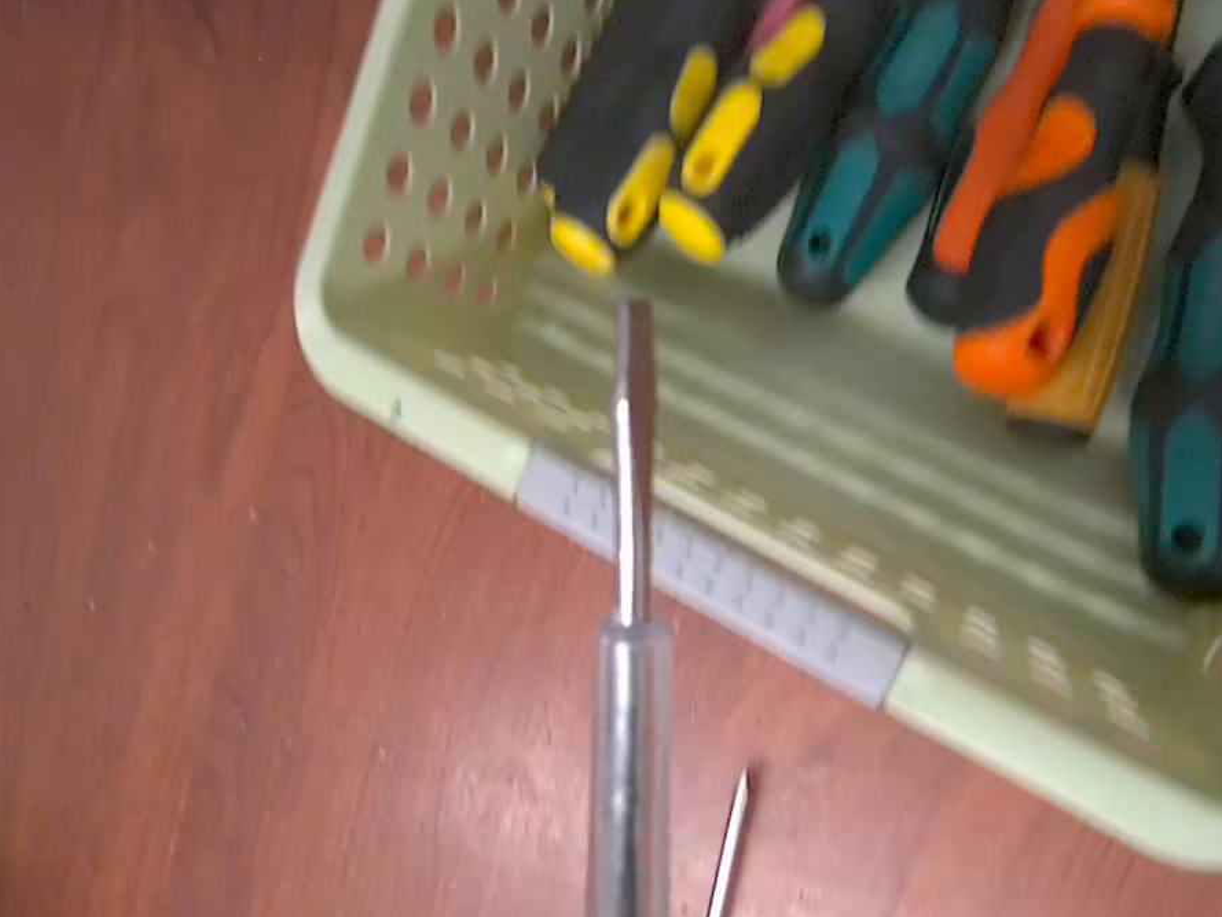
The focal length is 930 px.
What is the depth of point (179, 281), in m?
0.30
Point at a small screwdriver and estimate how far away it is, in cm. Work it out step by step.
Pixel: (873, 180)
Edges: (901, 13), (991, 60)
Span in pixels = √((991 − 901)² + (60 − 13)²) = 102 px
Physical span ≈ 2.2 cm
Depth = focal length × physical span ÷ span in pixels = 930 × 2.2 ÷ 102 = 20.1 cm
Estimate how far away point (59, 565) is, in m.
0.33
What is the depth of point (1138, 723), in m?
0.17
